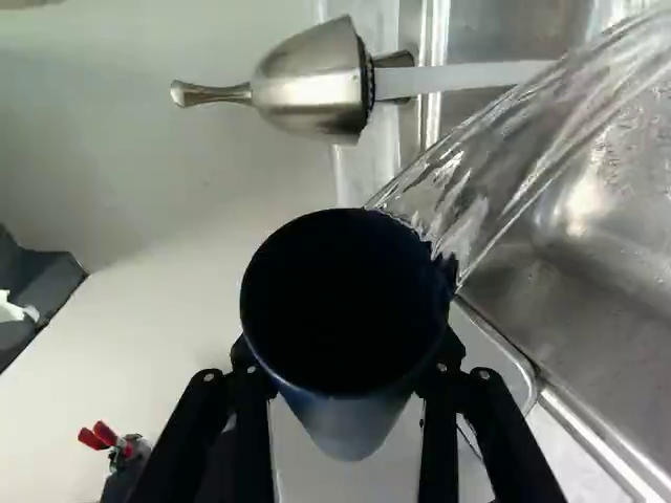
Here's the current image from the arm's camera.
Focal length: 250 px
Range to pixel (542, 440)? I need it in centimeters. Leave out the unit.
28.2
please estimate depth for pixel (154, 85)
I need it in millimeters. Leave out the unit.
313
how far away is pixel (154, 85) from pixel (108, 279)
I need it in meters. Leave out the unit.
0.306
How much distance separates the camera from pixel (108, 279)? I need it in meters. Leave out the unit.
0.405
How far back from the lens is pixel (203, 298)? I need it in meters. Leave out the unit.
0.481
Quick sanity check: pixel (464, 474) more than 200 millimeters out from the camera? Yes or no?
Yes.
